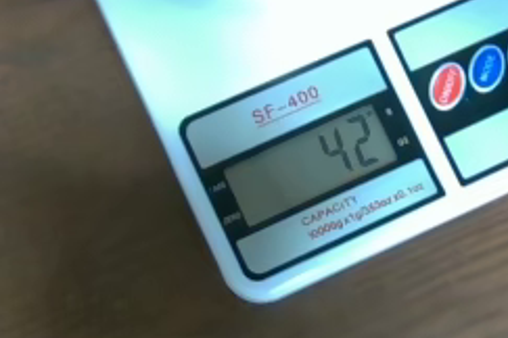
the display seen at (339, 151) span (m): 0.051
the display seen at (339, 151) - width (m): 0.020
